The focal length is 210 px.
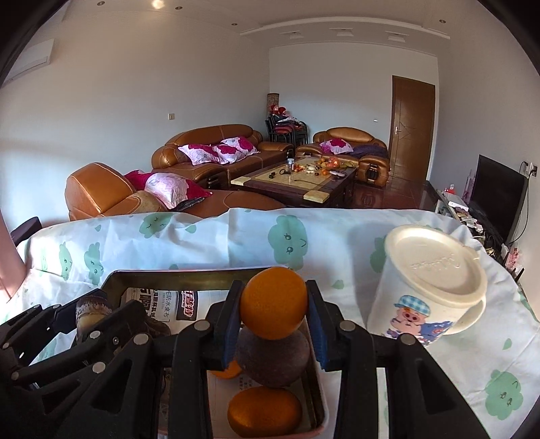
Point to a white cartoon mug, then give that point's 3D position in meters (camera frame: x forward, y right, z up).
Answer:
[428,287], at (0.095, 0.094, -0.033)

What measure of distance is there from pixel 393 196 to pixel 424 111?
2020mm

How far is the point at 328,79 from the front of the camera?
10.373 feet

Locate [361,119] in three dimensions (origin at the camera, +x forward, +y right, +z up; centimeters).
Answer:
(327.9, 171.3, 216.8)

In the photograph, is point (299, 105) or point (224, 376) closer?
point (224, 376)

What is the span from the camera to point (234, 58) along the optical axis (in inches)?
105.10

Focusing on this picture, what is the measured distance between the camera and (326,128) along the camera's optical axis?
368.4 cm

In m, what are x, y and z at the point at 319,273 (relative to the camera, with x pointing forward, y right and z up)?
(0.218, 0.051, -0.044)

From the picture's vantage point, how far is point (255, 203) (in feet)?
4.471

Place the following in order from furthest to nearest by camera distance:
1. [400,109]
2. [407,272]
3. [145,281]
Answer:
1. [400,109]
2. [145,281]
3. [407,272]

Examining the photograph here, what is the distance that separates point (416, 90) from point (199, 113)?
3876mm

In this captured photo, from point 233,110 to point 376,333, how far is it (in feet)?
12.516

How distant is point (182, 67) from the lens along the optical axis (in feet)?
6.574

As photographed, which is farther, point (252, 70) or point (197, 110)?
point (252, 70)

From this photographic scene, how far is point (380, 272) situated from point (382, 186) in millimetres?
3115

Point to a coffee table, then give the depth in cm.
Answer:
[297,182], 153.4 cm

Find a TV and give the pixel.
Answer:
(496, 196)

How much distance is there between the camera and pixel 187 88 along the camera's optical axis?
2248 mm

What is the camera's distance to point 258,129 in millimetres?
3840

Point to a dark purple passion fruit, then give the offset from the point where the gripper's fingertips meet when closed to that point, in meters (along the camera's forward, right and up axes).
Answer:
(273,360), offset (-0.025, 0.000, -0.038)

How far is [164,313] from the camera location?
0.185 m
